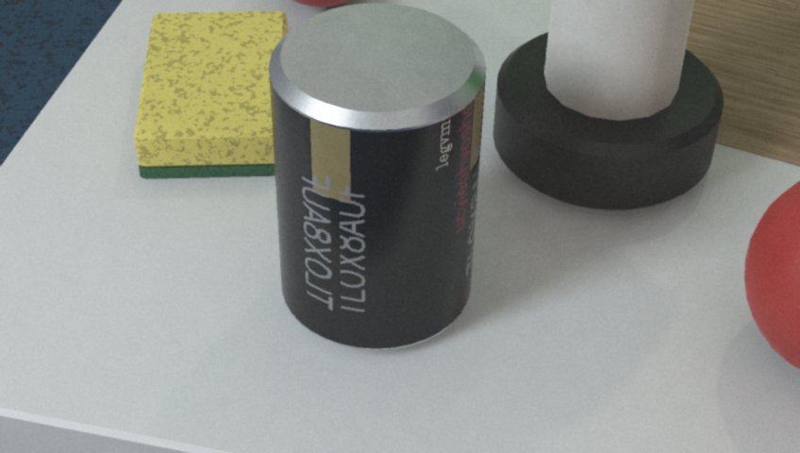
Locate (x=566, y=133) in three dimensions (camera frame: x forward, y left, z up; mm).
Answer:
(542, -68, 38)

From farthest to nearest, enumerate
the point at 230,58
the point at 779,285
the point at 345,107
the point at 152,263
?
the point at 230,58 > the point at 152,263 > the point at 779,285 > the point at 345,107

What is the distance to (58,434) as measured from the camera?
1.550 feet

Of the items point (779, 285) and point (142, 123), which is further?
point (142, 123)

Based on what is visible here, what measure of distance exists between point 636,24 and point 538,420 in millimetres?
161

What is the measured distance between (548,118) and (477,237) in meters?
0.057

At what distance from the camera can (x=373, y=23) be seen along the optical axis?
1.524ft

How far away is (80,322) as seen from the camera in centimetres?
50.6

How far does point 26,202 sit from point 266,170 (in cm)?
10.1

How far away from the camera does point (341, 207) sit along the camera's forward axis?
1.471 feet

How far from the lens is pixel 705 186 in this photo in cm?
57.4

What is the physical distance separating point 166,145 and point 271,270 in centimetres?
7.6

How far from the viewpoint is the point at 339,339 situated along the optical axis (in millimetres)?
491

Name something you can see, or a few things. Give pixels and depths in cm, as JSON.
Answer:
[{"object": "can", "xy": [376, 172], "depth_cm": 43.6}]

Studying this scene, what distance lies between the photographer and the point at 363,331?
486mm

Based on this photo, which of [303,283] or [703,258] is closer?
[303,283]

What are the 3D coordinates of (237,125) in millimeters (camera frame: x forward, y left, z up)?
(561, 69, 43)

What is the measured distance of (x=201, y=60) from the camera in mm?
597
